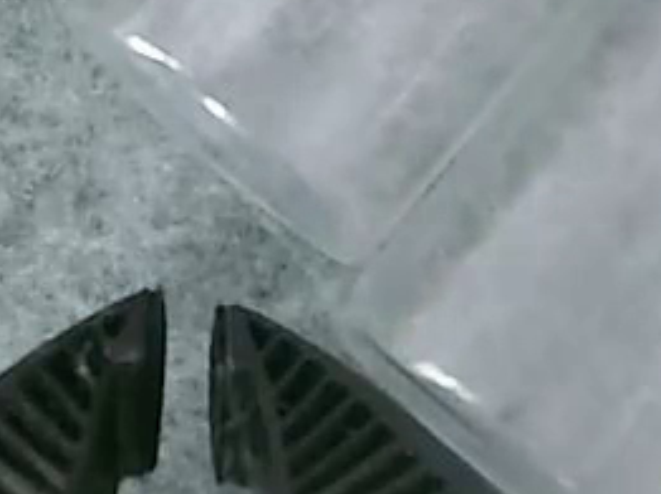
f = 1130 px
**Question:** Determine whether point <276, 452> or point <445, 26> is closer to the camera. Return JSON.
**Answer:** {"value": "point <276, 452>"}

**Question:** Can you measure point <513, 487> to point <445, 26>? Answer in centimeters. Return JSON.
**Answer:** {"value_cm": 5.7}

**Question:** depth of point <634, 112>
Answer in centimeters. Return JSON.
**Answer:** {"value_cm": 14.2}

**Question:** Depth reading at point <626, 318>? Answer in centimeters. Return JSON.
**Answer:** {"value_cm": 14.1}

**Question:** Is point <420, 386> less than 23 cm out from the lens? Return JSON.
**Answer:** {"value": true}

